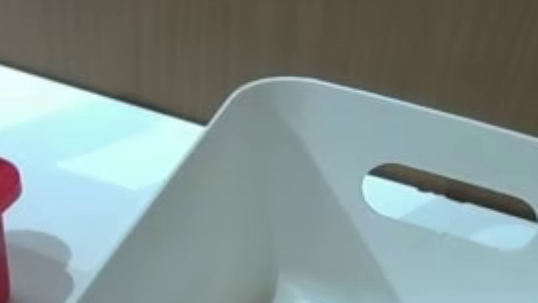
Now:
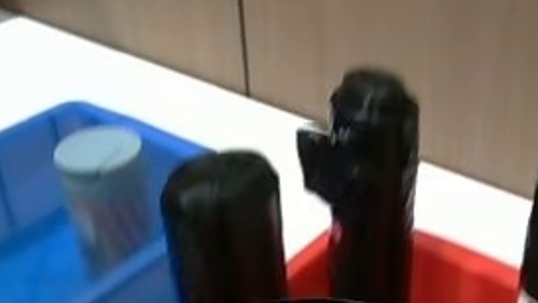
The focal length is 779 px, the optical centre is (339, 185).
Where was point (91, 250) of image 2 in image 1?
out of view
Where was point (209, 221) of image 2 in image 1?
out of view
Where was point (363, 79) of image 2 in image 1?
out of view
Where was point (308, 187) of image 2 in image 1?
out of view
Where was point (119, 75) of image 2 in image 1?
out of view
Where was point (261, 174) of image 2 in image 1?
out of view
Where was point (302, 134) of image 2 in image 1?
out of view
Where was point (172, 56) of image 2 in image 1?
out of view
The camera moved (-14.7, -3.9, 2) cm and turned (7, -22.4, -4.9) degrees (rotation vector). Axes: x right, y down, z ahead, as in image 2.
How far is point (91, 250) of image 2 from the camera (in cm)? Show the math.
In image 1: out of view, so can't triangulate
Depth: about 45.0 cm
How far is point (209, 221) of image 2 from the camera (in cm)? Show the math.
In image 1: out of view, so can't triangulate
Depth: about 25.8 cm
